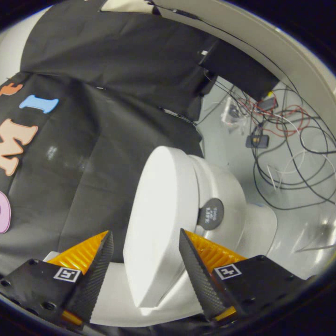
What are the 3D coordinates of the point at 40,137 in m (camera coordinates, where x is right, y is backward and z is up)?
(-0.633, -0.559, 0.190)

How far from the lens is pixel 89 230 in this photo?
0.53m

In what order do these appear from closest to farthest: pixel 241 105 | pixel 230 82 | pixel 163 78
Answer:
pixel 230 82 → pixel 241 105 → pixel 163 78

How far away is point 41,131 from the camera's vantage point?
56.9 cm

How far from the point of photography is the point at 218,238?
0.16m

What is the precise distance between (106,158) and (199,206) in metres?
0.64

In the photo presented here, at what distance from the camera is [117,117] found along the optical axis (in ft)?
2.71

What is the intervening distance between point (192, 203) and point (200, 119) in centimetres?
112.8

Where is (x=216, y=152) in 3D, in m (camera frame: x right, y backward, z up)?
(0.295, -0.896, 0.113)

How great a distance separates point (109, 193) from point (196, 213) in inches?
22.10

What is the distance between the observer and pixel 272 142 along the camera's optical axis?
510mm

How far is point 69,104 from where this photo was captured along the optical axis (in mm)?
698

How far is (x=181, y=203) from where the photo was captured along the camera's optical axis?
0.18 m

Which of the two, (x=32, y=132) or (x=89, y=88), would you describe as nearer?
(x=32, y=132)

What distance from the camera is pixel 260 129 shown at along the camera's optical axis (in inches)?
23.31

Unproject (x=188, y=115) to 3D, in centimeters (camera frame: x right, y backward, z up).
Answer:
(16.1, -108.1, 45.4)

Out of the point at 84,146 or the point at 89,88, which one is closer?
the point at 84,146

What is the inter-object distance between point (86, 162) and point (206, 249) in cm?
69.6

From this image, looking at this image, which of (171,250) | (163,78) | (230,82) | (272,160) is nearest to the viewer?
(171,250)

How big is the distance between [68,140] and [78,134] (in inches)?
2.82

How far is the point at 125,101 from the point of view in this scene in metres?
0.87

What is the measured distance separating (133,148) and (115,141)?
10.6 cm
